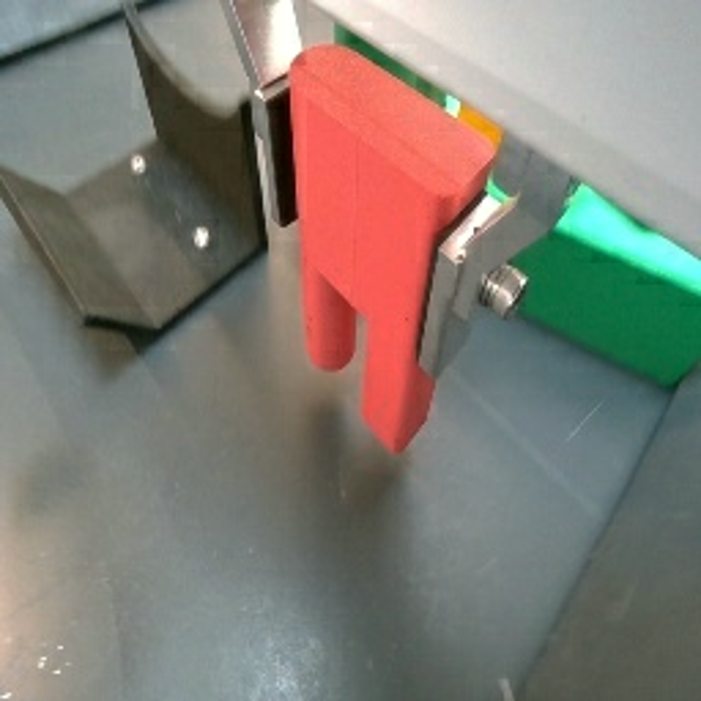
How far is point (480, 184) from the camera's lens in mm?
110

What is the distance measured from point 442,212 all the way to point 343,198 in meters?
0.036

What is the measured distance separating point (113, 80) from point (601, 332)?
38.9cm

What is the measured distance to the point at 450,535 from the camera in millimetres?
186

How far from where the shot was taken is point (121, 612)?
170 mm

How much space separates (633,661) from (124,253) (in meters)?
0.280

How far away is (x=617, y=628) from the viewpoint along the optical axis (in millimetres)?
149

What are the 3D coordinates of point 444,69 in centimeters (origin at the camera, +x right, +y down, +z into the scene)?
(1.9, -3.9, 7.8)

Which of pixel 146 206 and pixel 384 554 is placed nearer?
pixel 384 554

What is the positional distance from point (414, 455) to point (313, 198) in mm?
106

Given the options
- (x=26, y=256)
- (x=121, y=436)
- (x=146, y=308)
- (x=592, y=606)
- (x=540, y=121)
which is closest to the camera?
(x=540, y=121)

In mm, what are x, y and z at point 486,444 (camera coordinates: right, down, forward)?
(69, 34, 206)

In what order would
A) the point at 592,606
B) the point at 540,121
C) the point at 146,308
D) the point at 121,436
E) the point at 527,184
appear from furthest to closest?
the point at 146,308 > the point at 121,436 > the point at 592,606 > the point at 527,184 > the point at 540,121

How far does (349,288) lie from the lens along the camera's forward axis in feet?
0.492

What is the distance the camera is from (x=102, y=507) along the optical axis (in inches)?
7.46

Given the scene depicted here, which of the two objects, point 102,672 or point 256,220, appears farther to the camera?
point 256,220

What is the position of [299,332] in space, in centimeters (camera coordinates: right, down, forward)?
(-2.3, -0.7, 23.6)

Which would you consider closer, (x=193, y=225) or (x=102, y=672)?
(x=102, y=672)

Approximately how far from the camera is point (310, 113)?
0.414 ft

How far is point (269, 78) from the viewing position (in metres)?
0.137

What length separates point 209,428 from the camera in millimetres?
208

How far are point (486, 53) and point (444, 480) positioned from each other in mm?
153

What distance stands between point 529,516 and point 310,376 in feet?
0.377
